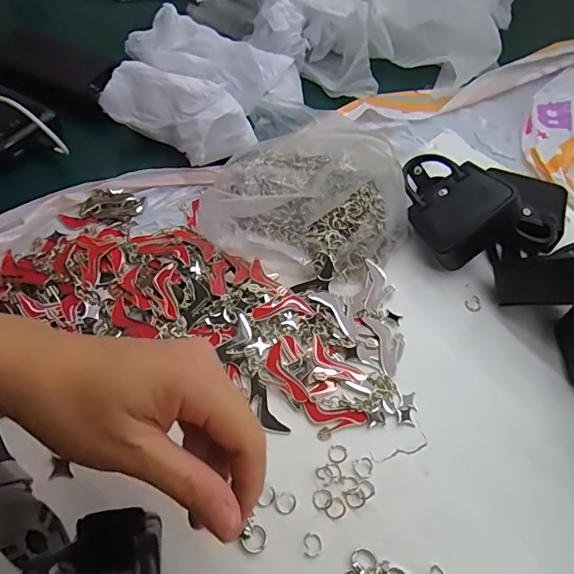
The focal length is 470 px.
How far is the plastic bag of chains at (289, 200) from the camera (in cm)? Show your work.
Edges: (199, 200), (407, 200)
Physical size ~ 17.6 cm
Size in the image = 407 - 199 = 208 px
Depth = focal length * physical size / size in the image = 470 * 17.6 / 208 = 39.8 cm
